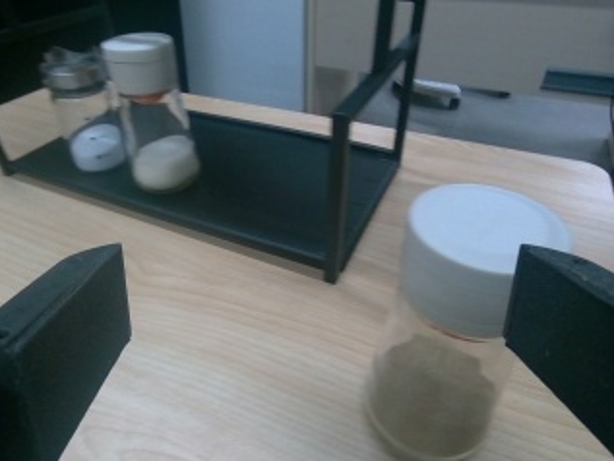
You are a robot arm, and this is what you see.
is the jar at x=138, y=53 thinner than 0.1m across
1. No
2. Yes
2. Yes
How far is the lid at x=473, y=221 from me, looking through this camera?
1. 0.447m
2. 0.159m
3. 0.224m
4. 0.316m
2. 0.159m
Along its longest axis, how long is the jar at x=138, y=53?
1. 0.137m
2. 0.064m
1. 0.137m
